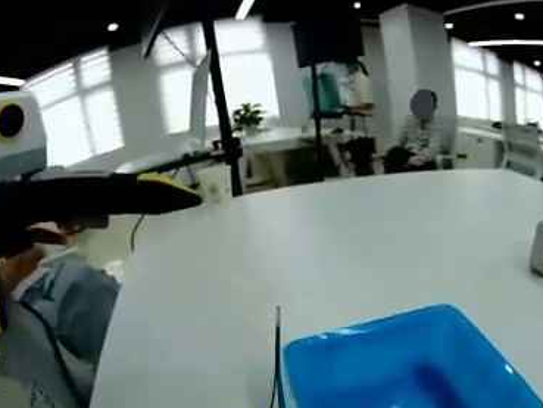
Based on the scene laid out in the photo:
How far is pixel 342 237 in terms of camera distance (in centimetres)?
42.5

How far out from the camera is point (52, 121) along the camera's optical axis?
345.0 centimetres

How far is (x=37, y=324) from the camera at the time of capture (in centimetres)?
19.4

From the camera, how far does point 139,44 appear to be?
11.714ft

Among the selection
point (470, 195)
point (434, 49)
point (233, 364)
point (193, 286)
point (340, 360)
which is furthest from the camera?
point (434, 49)

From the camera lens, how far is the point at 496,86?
14.495 ft

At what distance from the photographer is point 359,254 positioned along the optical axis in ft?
1.227

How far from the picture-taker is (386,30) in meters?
3.601

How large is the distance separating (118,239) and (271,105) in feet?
8.737

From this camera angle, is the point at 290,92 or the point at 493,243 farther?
the point at 290,92

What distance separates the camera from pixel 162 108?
12.661 ft

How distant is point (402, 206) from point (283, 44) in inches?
165.73

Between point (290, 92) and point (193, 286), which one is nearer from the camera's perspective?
point (193, 286)

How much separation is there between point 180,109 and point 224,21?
4.661 ft

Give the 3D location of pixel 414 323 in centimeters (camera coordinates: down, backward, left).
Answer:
(7.2, -17.3, -9.2)

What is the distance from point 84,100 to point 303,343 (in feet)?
14.784

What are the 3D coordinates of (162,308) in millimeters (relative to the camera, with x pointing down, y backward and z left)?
(108, -306, 119)

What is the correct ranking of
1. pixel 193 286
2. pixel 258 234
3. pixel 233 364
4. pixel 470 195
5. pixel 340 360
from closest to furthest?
pixel 340 360 < pixel 233 364 < pixel 193 286 < pixel 258 234 < pixel 470 195

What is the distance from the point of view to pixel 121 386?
19.8cm

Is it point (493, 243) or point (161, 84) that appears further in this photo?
point (161, 84)

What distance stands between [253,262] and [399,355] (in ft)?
0.767

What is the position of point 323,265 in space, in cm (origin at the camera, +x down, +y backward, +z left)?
(7.1, -35.4, -6.0)

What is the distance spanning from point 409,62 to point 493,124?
8.701 ft
